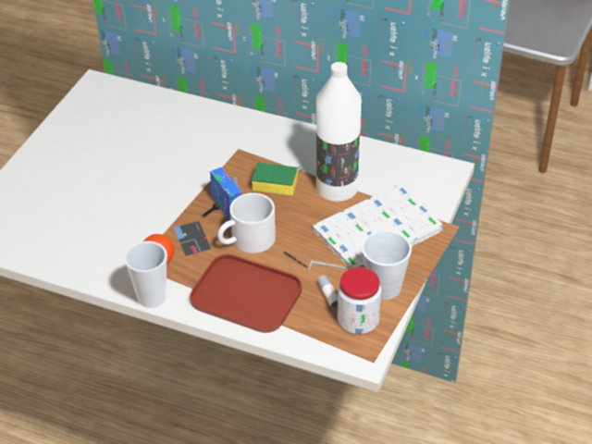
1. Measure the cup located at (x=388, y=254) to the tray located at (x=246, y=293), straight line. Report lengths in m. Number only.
0.3
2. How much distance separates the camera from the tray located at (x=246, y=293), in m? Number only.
2.2
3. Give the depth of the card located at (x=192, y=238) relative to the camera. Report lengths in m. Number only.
2.3
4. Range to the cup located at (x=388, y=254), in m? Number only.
2.2
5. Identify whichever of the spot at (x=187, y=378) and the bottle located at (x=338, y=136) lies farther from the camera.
spot at (x=187, y=378)
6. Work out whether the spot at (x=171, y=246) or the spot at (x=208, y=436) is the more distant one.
spot at (x=208, y=436)
